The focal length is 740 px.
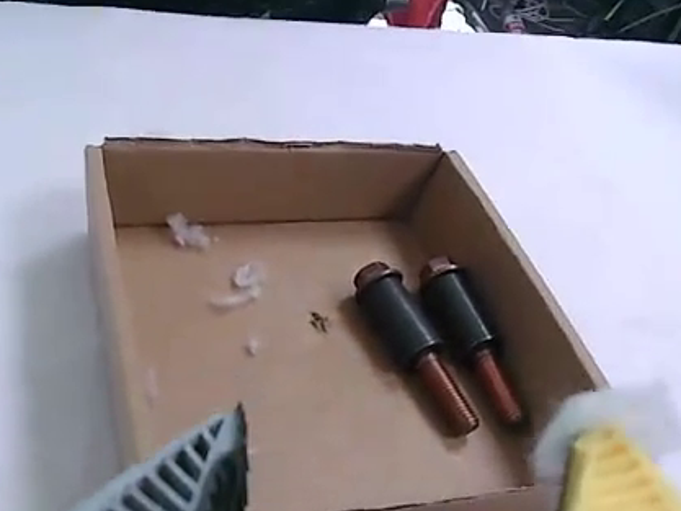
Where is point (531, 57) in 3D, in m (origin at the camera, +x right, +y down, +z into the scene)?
(0.138, -0.143, 0.555)

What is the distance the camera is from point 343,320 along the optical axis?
31.9 centimetres

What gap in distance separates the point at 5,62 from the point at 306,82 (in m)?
0.177

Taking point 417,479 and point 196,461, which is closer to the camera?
point 196,461

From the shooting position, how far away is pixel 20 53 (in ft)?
1.394

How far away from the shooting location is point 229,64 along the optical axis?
1.521 feet

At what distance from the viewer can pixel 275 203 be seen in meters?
0.352

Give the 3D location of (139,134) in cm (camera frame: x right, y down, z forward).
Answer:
(-10.8, -6.5, 39.3)

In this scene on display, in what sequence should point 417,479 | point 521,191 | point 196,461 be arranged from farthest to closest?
point 521,191 → point 417,479 → point 196,461

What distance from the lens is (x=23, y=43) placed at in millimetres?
433

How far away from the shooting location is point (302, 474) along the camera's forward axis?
0.858 feet

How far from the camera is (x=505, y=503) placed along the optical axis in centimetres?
25.2

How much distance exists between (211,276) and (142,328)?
0.044 metres

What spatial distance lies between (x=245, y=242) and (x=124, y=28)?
0.680ft

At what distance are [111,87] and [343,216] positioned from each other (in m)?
0.162

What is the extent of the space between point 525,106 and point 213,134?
0.214 m

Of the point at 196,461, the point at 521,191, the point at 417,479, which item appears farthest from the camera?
the point at 521,191

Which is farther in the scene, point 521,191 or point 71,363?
point 521,191

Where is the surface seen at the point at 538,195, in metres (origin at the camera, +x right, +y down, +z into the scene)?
(0.110, -0.033, 0.424)

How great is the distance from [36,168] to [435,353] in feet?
0.695

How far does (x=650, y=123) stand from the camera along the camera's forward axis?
52.1cm

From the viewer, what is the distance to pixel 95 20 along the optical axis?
0.466 m

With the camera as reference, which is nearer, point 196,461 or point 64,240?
point 196,461
